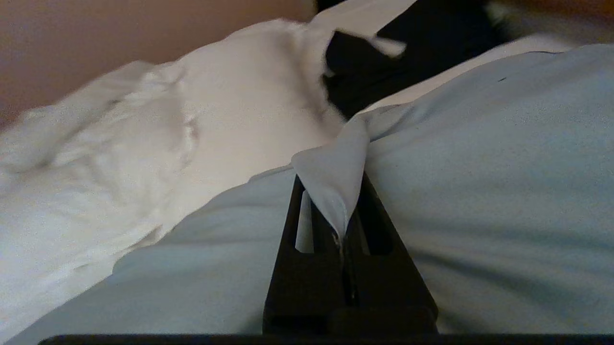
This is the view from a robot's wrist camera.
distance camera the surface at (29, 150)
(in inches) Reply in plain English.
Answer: Close to 40.2 inches.
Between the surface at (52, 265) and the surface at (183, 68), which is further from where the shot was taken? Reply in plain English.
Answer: The surface at (183, 68) lies farther out.
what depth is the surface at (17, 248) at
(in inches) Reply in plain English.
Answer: 30.6 inches or so.
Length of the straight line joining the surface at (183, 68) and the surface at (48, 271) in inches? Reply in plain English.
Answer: Looks like 26.3 inches.
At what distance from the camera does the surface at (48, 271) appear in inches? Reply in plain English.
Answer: Close to 30.5 inches.
